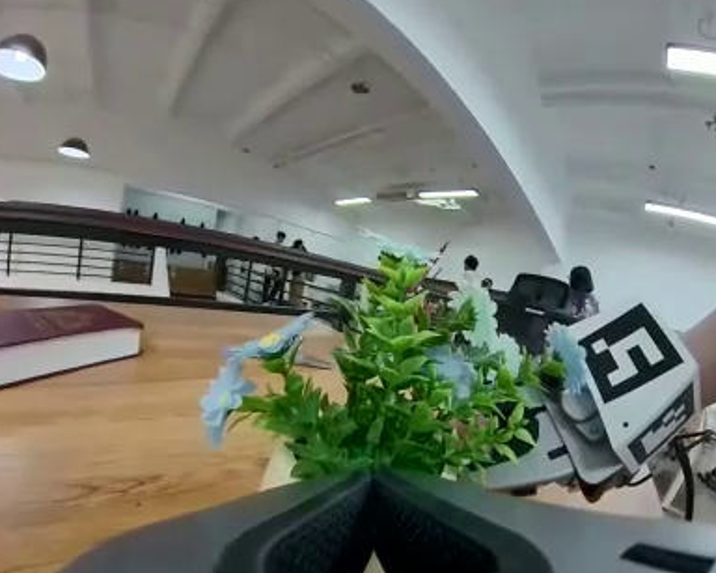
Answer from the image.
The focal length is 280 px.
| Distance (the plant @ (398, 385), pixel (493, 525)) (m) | 0.070 |
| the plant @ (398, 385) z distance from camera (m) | 0.117 |
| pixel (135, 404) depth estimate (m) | 0.229 |
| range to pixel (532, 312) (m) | 1.192 |
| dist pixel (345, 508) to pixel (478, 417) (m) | 0.077 |
